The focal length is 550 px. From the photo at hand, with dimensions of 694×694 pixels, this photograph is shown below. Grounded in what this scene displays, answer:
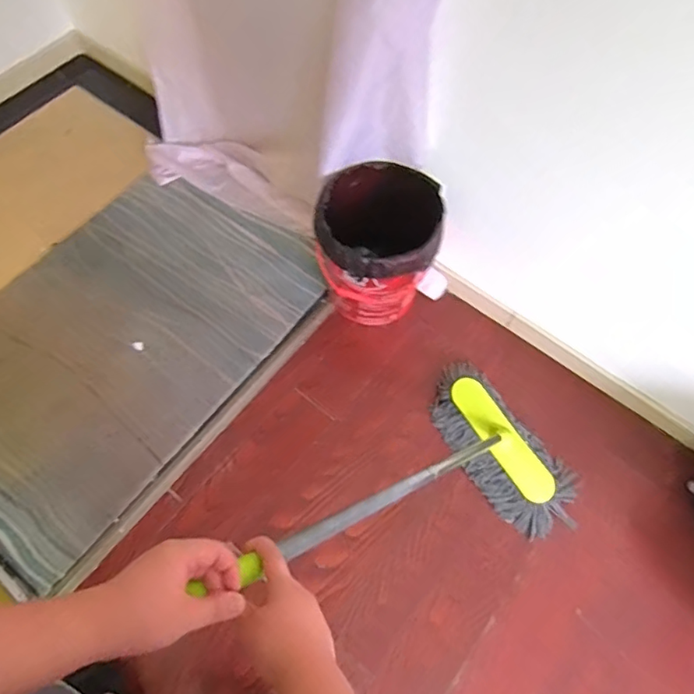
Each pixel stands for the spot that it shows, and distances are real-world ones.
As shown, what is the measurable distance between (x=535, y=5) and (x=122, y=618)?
1285mm

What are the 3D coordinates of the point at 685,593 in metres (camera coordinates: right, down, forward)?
(0.859, 0.623, 1.397)

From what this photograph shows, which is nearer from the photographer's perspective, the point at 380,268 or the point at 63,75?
the point at 380,268

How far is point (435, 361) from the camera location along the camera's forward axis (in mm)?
1651

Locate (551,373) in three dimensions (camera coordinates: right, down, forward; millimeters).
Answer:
(619, 80, 1668)

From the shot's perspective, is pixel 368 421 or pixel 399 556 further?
pixel 368 421

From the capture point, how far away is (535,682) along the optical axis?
131.3 cm

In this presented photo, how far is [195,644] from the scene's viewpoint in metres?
1.31

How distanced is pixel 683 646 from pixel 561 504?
0.42m

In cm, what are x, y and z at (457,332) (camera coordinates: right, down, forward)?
(33.7, -4.3, 167.6)

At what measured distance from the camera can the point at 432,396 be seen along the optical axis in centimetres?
158.6

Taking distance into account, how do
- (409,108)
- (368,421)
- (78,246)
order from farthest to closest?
(78,246), (368,421), (409,108)

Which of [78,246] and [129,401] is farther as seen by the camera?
[78,246]

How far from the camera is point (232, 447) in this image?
1.55 metres

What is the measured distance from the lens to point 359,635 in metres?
1.35

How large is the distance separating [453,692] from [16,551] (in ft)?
3.66

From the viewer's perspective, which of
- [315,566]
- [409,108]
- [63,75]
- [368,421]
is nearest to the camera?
[409,108]

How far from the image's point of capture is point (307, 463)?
153.0 cm

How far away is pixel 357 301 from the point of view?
5.034ft

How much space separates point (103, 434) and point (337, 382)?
0.67 metres

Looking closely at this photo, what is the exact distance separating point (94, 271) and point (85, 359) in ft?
0.94

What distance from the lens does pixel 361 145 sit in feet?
4.50

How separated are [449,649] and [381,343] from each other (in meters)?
0.82
